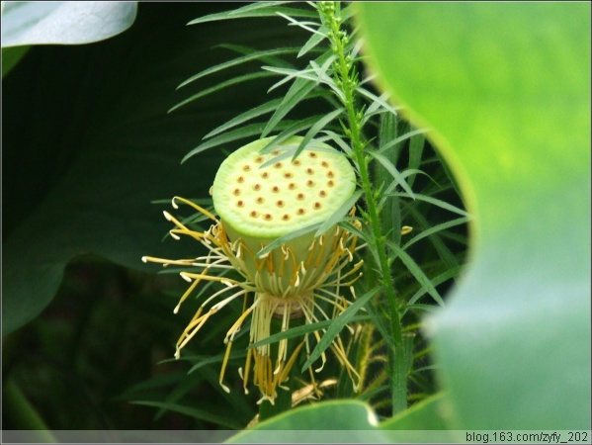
| the green seed pod at <281, 269> depth | 17.8 in. |
